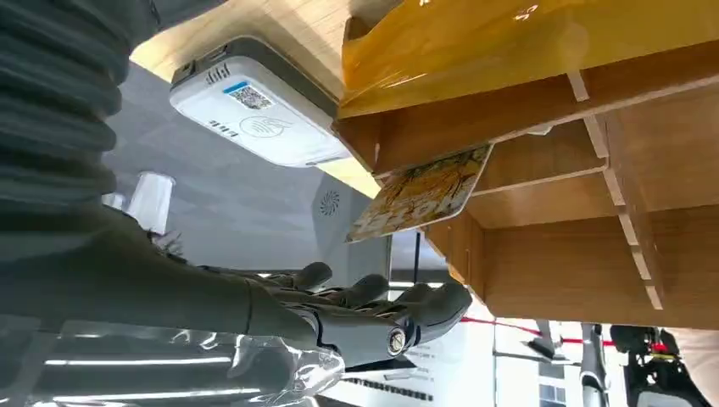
Which is closer to the camera if you compare the surface at (x=408, y=202) and the surface at (x=619, y=275)? surface at (x=408, y=202)
Estimate depth: the surface at (x=596, y=311). (in m) 0.214
Does the surface at (x=449, y=100) fall at a range of less than 0.082 m from the camera? Reply YES or NO. NO.
How far do you reckon the surface at (x=596, y=311) is from the surface at (x=667, y=112) in m? 0.117
between the surface at (x=667, y=112) and the surface at (x=532, y=276) which is further from camera surface at (x=532, y=276)
Depth to the surface at (x=506, y=297), please. (in m) 0.252
